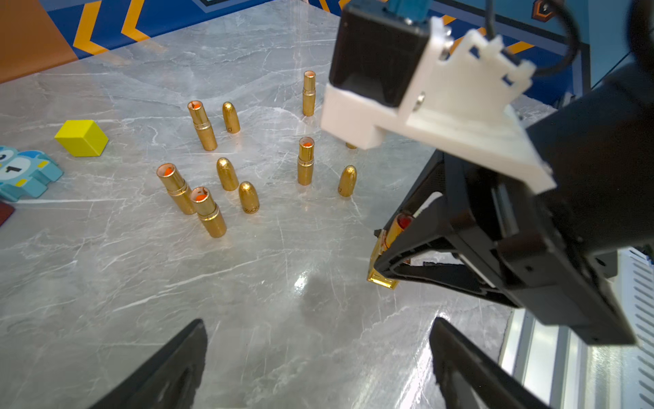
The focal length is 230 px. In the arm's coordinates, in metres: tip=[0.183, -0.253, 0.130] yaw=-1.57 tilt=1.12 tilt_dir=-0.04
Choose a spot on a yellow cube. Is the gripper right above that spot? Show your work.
Yellow cube: pixel (81, 137)
Spot straight below the gripper: (305, 357)
Error right in the image ~ -0.266 m
Error up in the image ~ 0.194 m
Image right, in the arm's axes = (cos(yaw), sin(yaw)) = (cos(-1.57), sin(-1.57)) = (0.001, -1.000)
Image up, in the arm's axes = (-sin(yaw), cos(yaw)) = (1.000, 0.001)
Move = error right * image right + error up * image up = -0.266 * (0.001, -1.000) + 0.194 * (1.000, 0.001) = (0.194, 0.266) m
Target = tip + move = (0.183, -0.253) + (0.194, 0.266) = (0.377, 0.013) m
Distance to move = sqrt(0.194**2 + 0.266**2) = 0.329 m
Lined up (within 0.02 m)? 0.329 >= 0.02, so no
